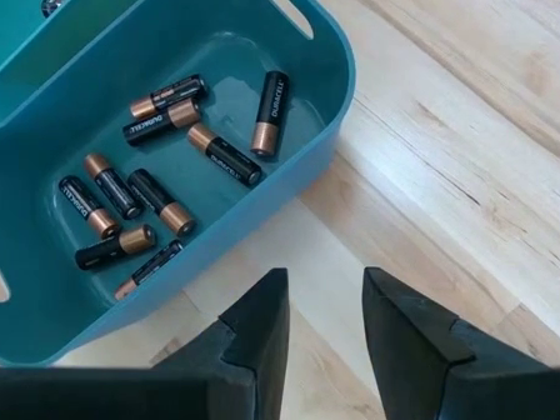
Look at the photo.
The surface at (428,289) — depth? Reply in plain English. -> Seen from the camera, the surface at (428,289) lies at a depth of 213 millimeters.
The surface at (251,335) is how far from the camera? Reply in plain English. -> From where the picture was taken, the surface at (251,335) is about 69 millimeters away.
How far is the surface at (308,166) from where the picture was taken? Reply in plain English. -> Seen from the camera, the surface at (308,166) lies at a depth of 185 millimeters.
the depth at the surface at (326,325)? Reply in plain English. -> From the viewpoint of this photo, the surface at (326,325) is 220 millimeters away.
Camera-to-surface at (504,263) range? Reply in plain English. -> From the viewpoint of this photo, the surface at (504,263) is 207 millimeters away.
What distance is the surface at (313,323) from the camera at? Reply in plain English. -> Along the camera's viewing axis, the surface at (313,323) is 222 millimeters out.
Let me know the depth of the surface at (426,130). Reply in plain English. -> The surface at (426,130) appears at a camera distance of 228 millimeters.
